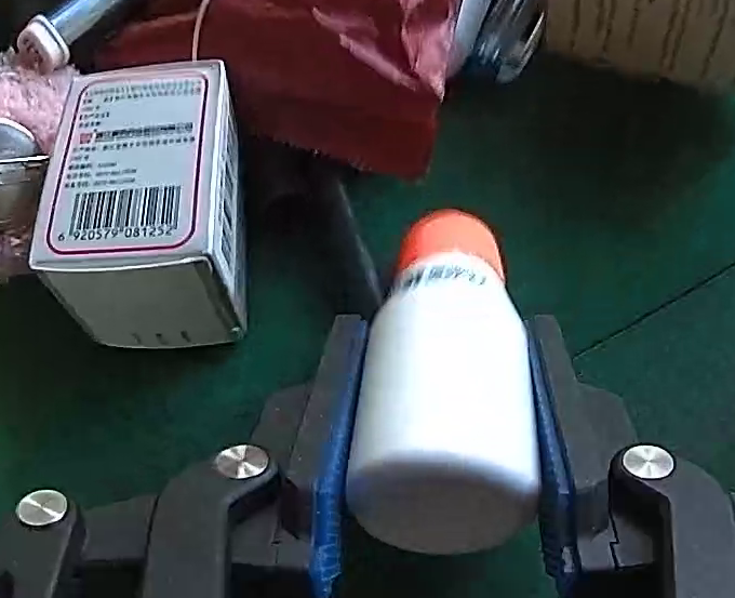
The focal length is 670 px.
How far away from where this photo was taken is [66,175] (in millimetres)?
111

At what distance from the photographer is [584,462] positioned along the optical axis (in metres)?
0.079

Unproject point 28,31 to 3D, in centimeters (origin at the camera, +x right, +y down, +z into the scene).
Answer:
(-7.5, -5.3, 12.1)

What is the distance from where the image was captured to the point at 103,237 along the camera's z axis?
0.105 metres

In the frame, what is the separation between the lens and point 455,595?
114 mm

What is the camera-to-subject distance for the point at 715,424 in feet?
0.411

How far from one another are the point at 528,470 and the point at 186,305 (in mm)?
65

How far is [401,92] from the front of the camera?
0.124 m

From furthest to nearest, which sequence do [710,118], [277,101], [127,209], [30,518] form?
[710,118]
[277,101]
[127,209]
[30,518]

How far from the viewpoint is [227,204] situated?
11.9 centimetres

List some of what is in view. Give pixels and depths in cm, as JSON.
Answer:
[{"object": "orange cap", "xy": [451, 239], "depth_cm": 12.3}, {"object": "barcode box", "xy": [144, 186], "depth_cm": 11.0}]

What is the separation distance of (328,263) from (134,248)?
0.158 feet

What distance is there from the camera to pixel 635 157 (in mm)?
155

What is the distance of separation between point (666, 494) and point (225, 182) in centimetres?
9.0

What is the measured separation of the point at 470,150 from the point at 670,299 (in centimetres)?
5.9

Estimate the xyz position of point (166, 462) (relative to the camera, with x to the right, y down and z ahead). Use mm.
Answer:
(-39, 33, 124)

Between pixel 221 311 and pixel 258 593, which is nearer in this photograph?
pixel 258 593

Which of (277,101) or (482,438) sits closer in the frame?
(482,438)
